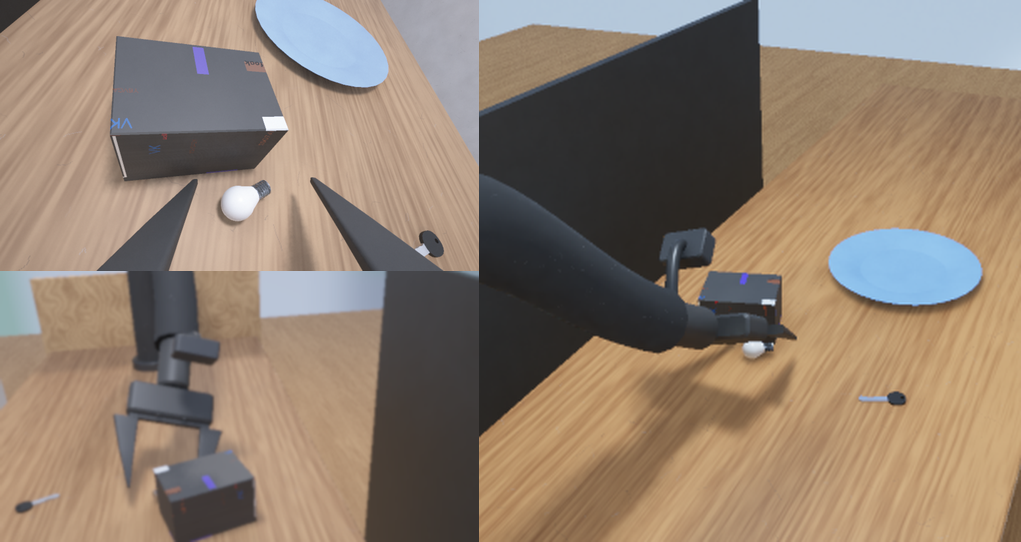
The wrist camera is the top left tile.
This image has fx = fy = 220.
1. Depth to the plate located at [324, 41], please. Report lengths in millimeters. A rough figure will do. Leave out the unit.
332
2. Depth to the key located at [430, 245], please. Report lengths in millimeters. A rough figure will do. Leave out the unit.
194
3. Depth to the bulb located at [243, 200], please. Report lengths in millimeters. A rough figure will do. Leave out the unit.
143
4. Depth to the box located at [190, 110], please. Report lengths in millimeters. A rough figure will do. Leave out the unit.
121
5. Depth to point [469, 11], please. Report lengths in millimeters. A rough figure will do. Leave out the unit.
480
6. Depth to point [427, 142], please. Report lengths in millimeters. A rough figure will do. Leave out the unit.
282
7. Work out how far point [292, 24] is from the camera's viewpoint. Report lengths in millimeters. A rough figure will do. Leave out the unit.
330
